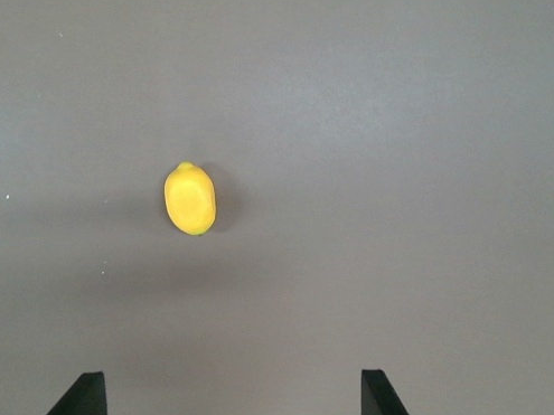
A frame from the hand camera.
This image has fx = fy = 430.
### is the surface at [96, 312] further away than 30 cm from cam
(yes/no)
Yes

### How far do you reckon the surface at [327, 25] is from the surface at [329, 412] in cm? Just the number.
52.6

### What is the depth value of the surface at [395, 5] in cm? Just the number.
53.8

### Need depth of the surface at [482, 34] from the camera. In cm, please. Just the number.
54.5

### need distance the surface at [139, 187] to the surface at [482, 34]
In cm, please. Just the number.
47.4

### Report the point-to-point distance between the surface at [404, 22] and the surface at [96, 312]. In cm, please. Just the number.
55.4

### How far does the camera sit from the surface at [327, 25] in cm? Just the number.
54.0

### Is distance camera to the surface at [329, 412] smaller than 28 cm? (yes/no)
No

